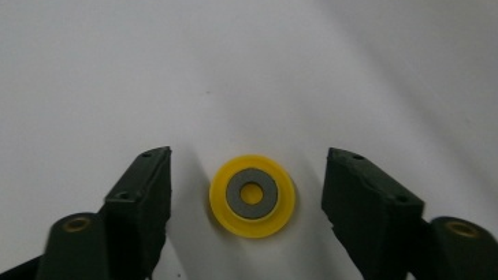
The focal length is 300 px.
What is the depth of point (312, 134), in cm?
11.9
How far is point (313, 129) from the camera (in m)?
0.120
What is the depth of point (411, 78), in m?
0.126
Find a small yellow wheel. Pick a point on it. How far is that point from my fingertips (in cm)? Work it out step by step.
Where the fingertips would meet: pixel (241, 163), depth ≈ 11.2 cm
Small yellow wheel: pixel (252, 190), depth ≈ 10.9 cm
Ahead = object depth − fingertip depth = 10.9 − 11.2 = -0.3 cm
Right of the fingertips ≈ 0.4 cm
Down from the fingertips ≈ 1.0 cm
Straight-line distance = √(ahead² + right² + down²) = √((-0.3)² + 0.4² + 1.0²) = 1.1 cm
